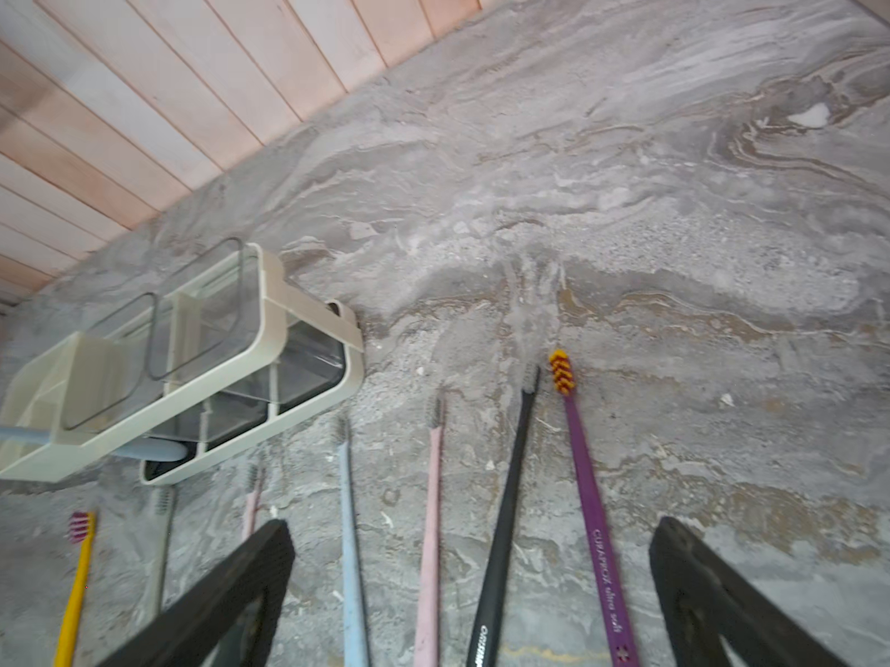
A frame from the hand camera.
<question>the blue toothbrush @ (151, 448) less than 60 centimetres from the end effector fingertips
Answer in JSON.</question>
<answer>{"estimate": true}</answer>
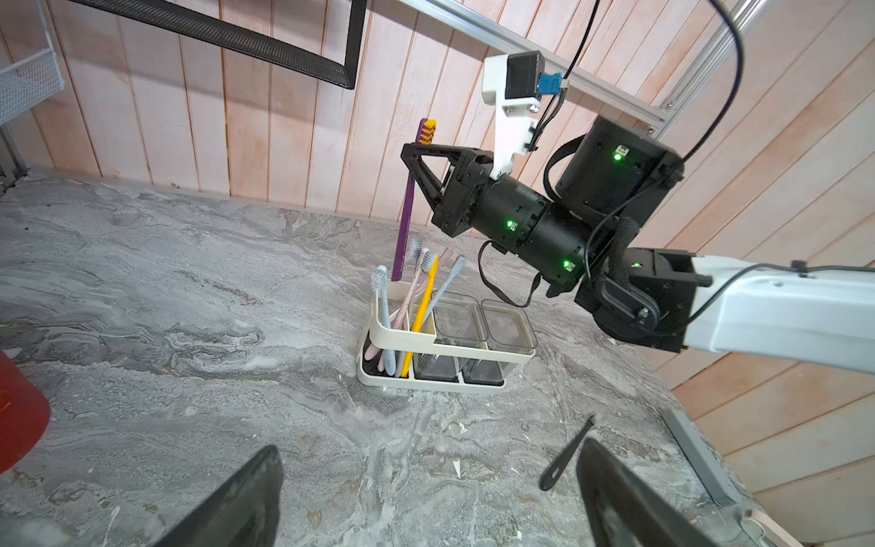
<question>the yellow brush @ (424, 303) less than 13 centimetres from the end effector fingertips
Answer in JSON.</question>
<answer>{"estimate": false}</answer>
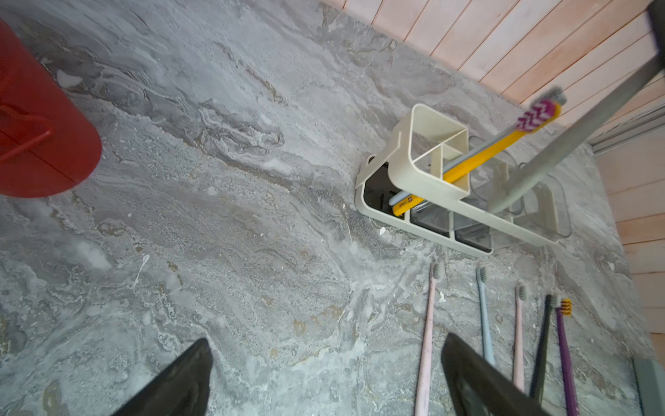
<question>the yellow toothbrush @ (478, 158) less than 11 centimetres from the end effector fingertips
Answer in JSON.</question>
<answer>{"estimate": false}</answer>
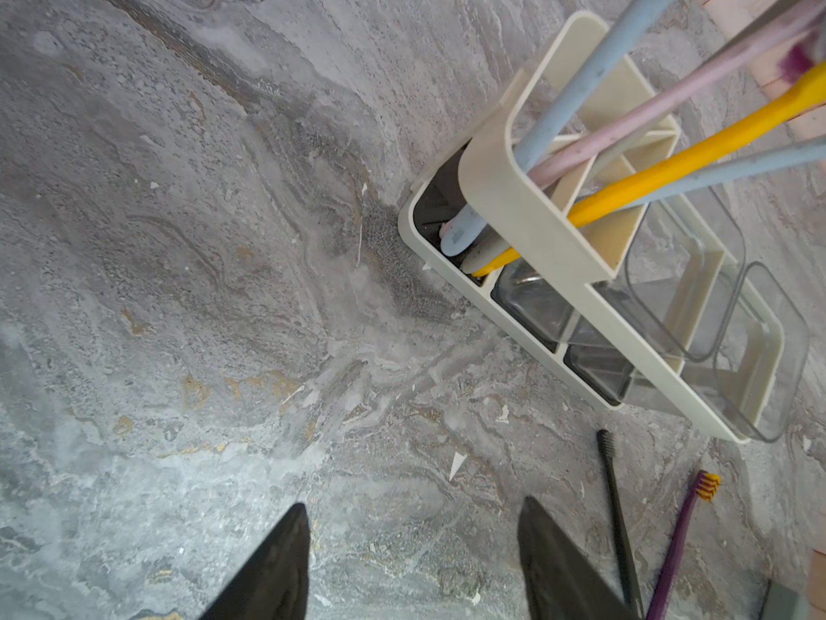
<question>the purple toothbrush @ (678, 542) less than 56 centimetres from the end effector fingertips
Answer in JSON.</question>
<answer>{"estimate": true}</answer>
